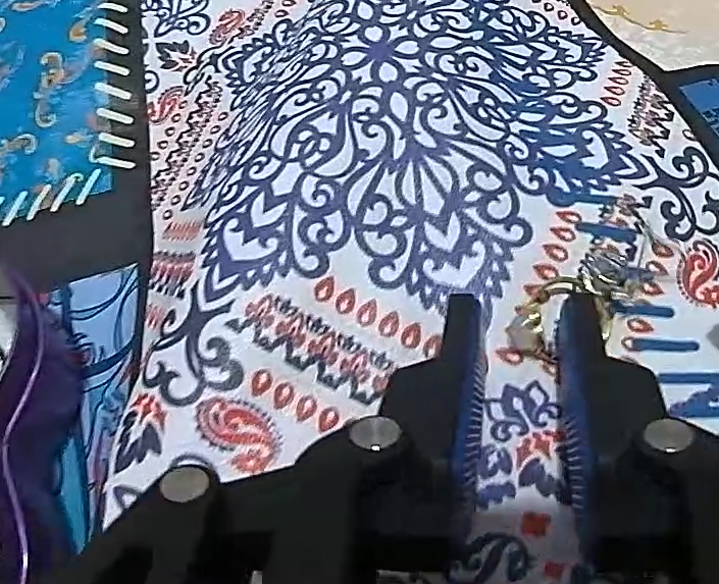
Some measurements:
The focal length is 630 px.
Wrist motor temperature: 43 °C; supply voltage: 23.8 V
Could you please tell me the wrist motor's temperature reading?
43 °C
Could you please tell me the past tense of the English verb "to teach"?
Taught
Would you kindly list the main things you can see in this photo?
There is a two-jawed gripper, printed fabric with ornate designs, a small shiny metallic-looking item and something purple at the left edge.
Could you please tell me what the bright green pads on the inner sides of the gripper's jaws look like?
They're blue, not green, and ridged.
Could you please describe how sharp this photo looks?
Slightly soft and grainy
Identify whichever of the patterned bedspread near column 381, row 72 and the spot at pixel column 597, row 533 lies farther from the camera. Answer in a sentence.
Given the patterned bedspread near column 381, row 72 and the spot at pixel column 597, row 533, the farther one from the lens is the patterned bedspread near column 381, row 72.
